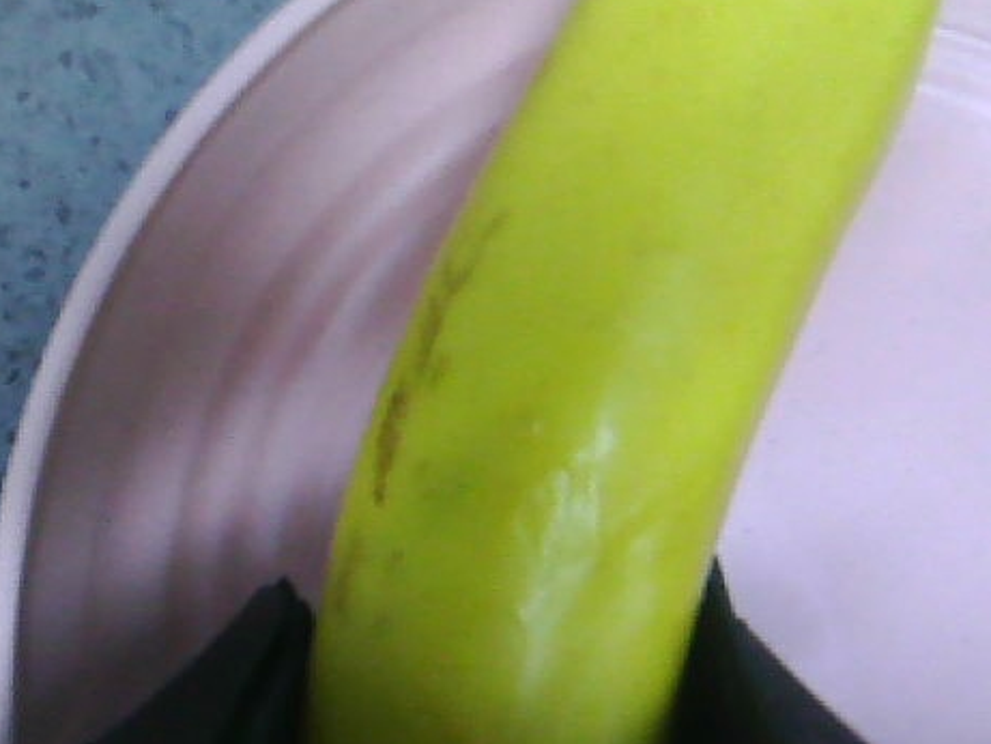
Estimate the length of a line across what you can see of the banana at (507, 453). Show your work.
Actual size ≈ 3.7 cm
Edges: (374, 414), (720, 517)
Size in pixels = √((720 − 374)² + (517 − 414)²) = 361 px
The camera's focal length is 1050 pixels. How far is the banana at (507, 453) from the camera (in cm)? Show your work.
Depth = focal length × actual size ÷ size in pixels = 1050 × 3.7 ÷ 361 = 10.8 cm
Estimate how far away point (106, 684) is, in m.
0.123
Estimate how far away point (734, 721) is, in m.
0.100
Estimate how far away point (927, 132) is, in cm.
15.1
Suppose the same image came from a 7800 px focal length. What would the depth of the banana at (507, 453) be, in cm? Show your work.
Depth = focal length × actual size ÷ size in pixels = 7800 × 3.7 ÷ 361 = 79.9 cm
